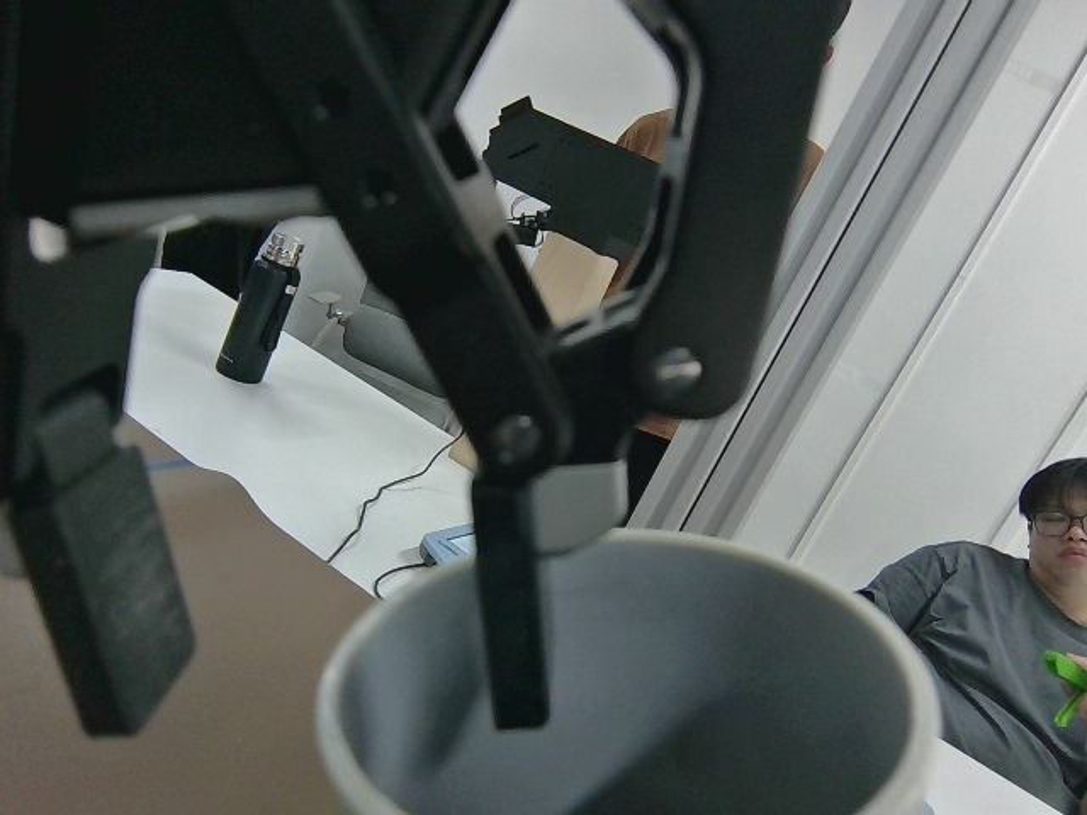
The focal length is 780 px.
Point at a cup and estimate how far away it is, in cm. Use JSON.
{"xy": [726, 686], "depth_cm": 14.3}
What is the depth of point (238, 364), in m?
1.161
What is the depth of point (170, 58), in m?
0.076
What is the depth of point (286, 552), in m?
0.617
